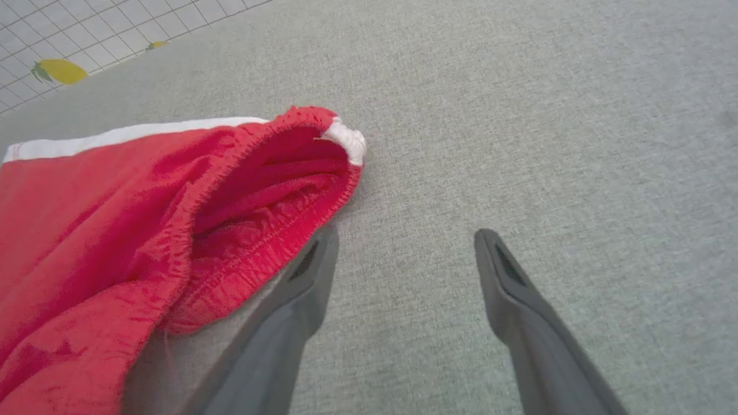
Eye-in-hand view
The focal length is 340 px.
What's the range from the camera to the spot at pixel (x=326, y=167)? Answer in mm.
156 mm
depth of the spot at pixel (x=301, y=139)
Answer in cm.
14.5 cm
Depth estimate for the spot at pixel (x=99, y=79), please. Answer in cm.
29.8 cm
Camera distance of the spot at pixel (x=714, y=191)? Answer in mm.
123 mm
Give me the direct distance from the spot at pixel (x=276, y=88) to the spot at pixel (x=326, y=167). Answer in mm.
93 mm
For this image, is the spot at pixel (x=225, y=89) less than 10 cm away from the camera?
no
